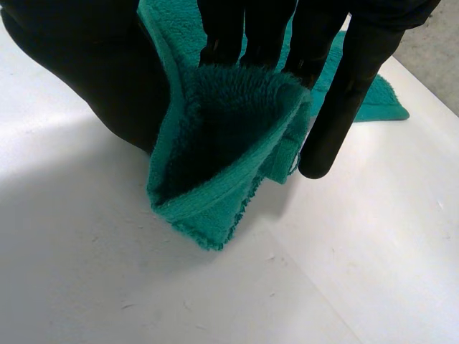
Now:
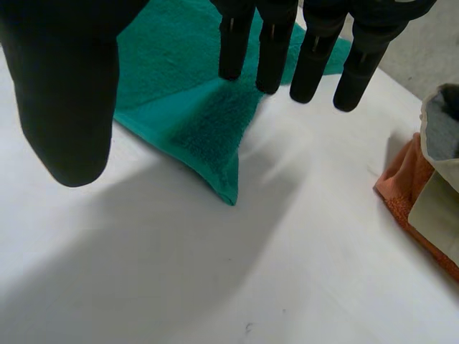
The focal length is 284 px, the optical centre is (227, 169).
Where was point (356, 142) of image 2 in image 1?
[446, 205]
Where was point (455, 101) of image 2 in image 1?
out of view
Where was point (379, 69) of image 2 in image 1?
[442, 103]
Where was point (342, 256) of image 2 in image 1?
out of view
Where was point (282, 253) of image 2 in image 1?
out of view
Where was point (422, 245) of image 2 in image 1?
out of view
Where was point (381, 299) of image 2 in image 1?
out of view
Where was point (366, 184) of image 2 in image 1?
out of view
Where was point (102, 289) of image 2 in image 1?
out of view
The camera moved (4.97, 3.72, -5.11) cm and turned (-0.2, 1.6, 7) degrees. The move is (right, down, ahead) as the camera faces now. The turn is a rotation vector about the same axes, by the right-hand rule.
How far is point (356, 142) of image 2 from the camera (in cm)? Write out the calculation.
In image 1: (446, 205)
Lens distortion: small
Without the rotation = (446, 205) rotated by (0.2, -1.6, -7) degrees = (436, 177)
Parallax in x = 436 - 356 = 80 px
Pixels from centre = 436 - 227 = 209 px
Depth = (focal length × move right - pixels from centre × move ahead) / parallax = (284 × 4.97 - 209 × (-5.11)) / 80 = (1411.48 - (-1067.99)) / 80 = 2479.47 / 80 = 31.0 cm
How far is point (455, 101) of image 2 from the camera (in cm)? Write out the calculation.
In image 1: out of view, so can't triangulate
Estimated depth ≈ 27.7 cm
